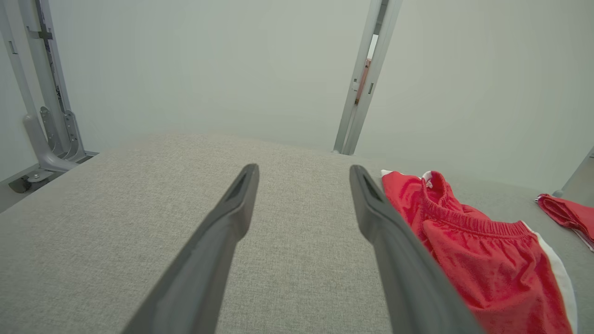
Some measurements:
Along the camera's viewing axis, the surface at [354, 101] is 77.5 centimetres out.
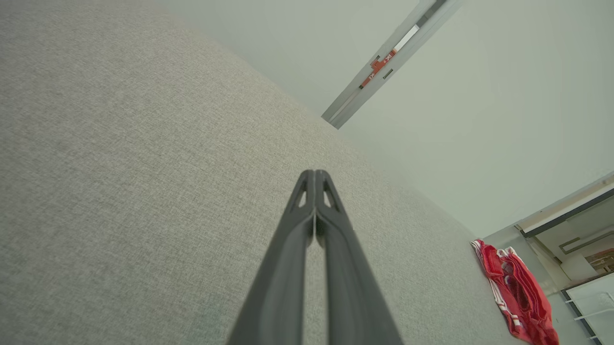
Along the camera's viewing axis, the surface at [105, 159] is 17.0 centimetres out.
